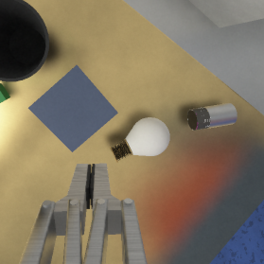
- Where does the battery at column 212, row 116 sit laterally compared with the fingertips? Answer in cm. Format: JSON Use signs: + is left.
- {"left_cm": -16.5}
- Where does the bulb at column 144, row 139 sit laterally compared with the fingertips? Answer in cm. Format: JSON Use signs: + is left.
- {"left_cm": -6.3}
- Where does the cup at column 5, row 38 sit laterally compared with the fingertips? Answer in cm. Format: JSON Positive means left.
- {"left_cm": 11.0}
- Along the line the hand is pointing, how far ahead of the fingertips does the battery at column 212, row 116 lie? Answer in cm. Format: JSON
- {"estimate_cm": 16.0}
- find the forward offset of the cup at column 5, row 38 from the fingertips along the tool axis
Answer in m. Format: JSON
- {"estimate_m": 0.149}
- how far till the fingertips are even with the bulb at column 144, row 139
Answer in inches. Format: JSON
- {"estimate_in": 5.0}
